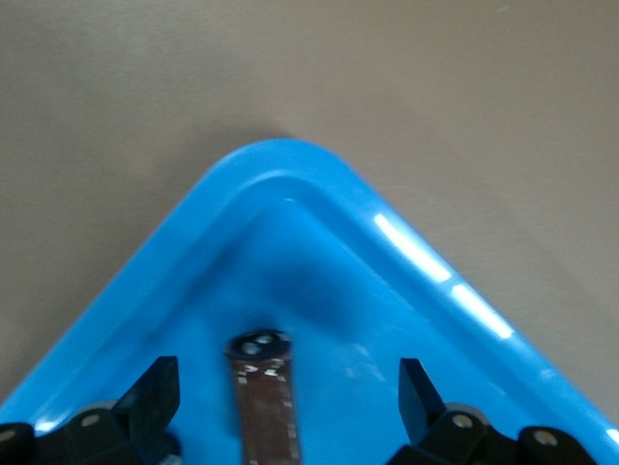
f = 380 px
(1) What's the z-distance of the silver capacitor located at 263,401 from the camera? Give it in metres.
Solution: That's 0.154 m.
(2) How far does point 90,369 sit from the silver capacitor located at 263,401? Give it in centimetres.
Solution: Best guess: 7.1 cm.
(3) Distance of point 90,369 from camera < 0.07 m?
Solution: no
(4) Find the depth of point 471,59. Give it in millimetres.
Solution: About 165 mm from the camera.
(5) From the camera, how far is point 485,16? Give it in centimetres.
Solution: Maybe 16.2 cm.
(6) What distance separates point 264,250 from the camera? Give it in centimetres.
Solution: Around 17.0 cm.
